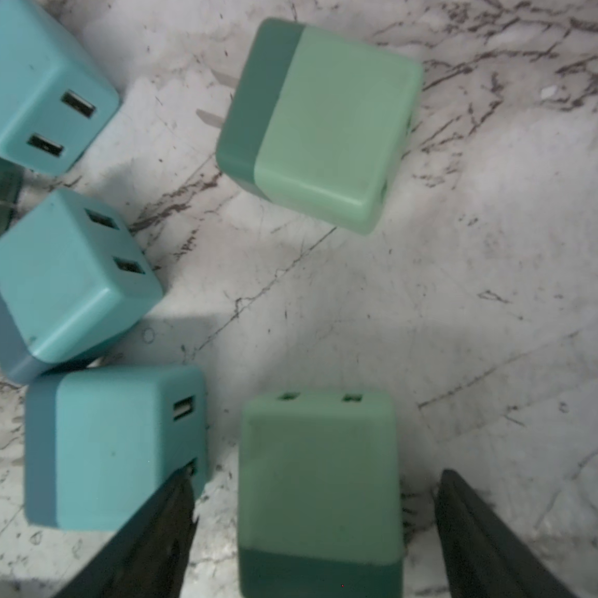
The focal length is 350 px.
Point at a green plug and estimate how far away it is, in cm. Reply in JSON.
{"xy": [320, 425], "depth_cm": 8.3}
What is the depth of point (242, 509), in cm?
8.4
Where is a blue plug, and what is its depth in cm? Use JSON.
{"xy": [110, 447], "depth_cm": 9.5}
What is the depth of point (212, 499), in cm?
11.6
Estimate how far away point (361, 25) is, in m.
0.113
